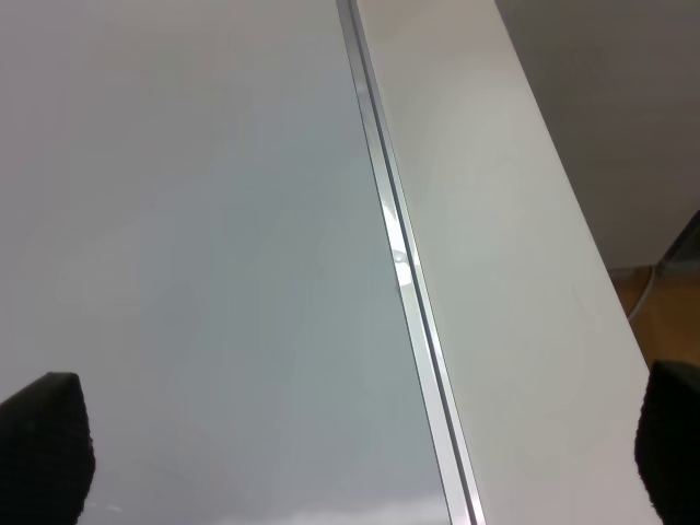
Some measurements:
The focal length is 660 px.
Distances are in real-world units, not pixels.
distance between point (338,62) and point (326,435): 342 mm
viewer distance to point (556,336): 417 mm
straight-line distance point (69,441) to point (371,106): 464 mm
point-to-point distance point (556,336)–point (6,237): 358 mm
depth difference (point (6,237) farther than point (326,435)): 70 mm
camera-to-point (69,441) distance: 110 mm
